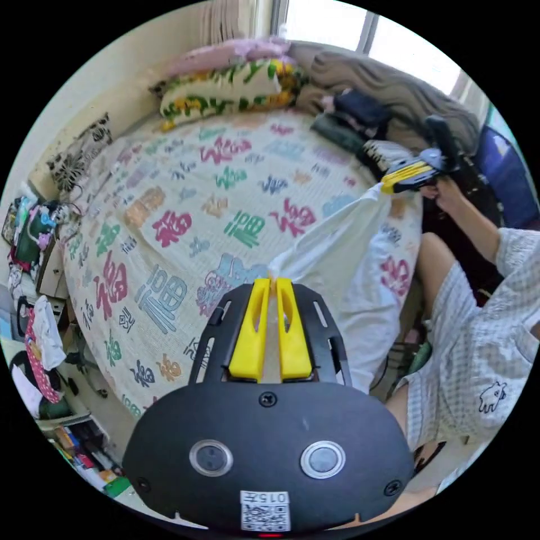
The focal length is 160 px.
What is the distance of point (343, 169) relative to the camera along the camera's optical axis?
23.52 inches

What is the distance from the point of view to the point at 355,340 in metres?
0.417

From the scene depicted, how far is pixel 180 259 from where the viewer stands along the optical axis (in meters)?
0.442

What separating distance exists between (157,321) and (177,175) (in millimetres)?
599

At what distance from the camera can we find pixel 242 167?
1.804 feet

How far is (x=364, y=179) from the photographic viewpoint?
0.587 m

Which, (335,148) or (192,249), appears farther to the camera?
(335,148)

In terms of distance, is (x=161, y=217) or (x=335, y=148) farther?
(x=335, y=148)

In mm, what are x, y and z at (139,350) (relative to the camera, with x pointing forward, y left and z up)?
(364, 429, -244)

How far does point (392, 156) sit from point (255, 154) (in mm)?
618

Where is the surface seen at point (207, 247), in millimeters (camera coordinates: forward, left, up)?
(455, 200, 84)

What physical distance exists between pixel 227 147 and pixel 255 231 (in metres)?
0.517

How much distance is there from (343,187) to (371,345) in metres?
0.598

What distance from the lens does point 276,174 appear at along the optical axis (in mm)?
545

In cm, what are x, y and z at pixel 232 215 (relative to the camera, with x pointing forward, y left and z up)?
(48.5, 13.4, 19.3)

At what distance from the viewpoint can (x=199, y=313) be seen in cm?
40.6

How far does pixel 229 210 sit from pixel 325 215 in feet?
1.073

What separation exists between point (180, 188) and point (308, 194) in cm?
50.6

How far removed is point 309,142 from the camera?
642 mm

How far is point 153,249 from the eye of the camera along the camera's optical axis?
1.465 ft
